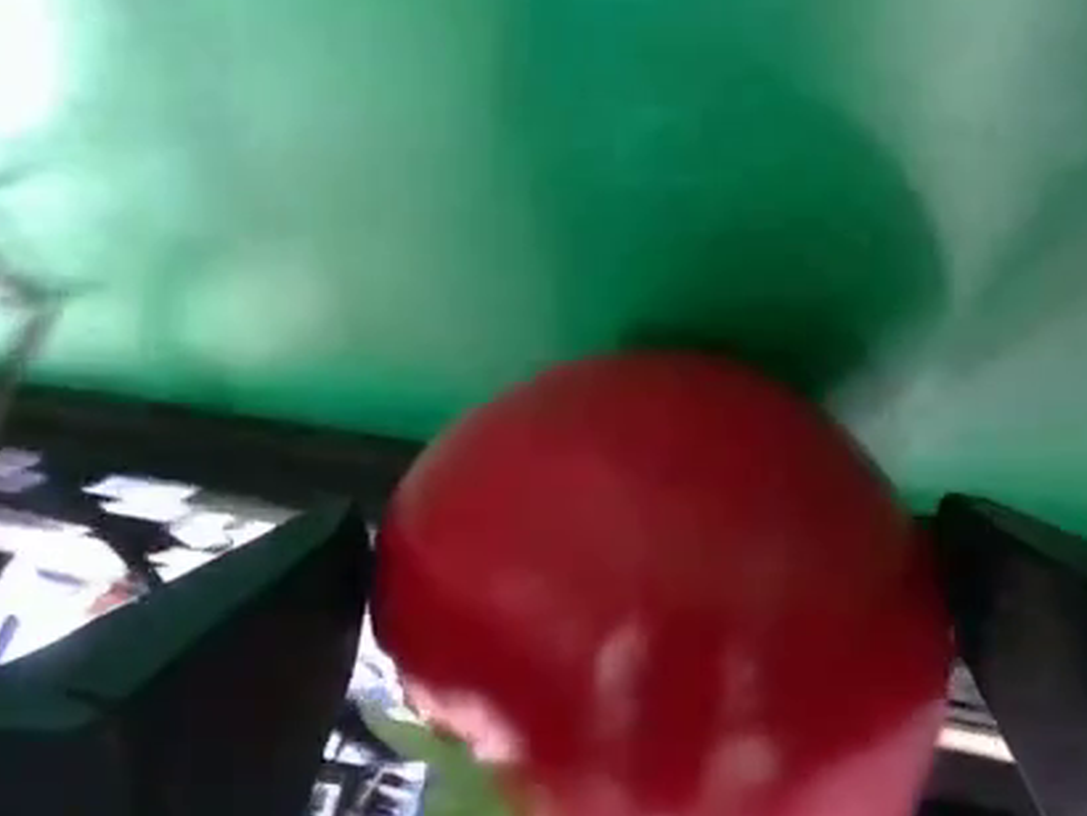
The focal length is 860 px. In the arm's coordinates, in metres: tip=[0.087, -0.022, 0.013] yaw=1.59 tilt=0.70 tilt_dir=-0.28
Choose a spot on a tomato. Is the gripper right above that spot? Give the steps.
Tomato: pixel (650, 597)
Where the gripper would land: (700, 338)
Gap right in the image ≈ 0.000 m
Gap up in the image ≈ 0.020 m, after correcting for the viewing angle (in raw pixels, the point is below the landing spot)
Image right, in the arm's axes = (cos(yaw), sin(yaw)) = (cos(1.59), sin(1.59)) = (-0.019, 1.000)
Image up, in the arm's axes = (-sin(yaw), cos(yaw)) = (-1.000, -0.019)
Move = gap right × image right + gap up × image up = 0.000 × (-0.019, 1.000) + 0.020 × (-1.000, -0.019) = (-0.020, 0.000) m
Goal = tip + move = (0.087, -0.022) + (-0.020, 0.000) = (0.067, -0.022) m
Length of the move = √((-0.020)² + 0.000²) = 0.02000 m
Lined up (within 0.02 m)? 0.02000 ≥ 0.02, so no
